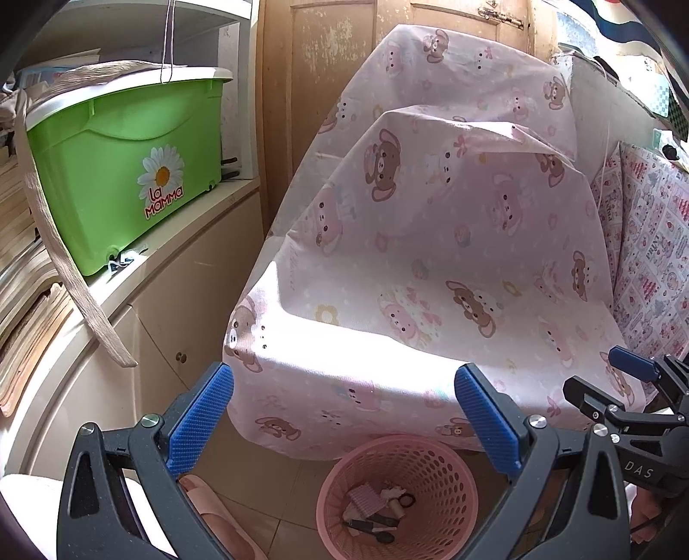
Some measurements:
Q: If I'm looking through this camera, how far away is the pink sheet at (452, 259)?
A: 352 millimetres
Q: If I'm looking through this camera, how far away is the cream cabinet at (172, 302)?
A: 393 millimetres
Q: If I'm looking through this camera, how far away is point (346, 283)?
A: 318 millimetres
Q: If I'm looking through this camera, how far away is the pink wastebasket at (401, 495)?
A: 441 millimetres
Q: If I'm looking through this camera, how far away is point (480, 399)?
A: 80 millimetres
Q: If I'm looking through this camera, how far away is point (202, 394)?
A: 81 millimetres
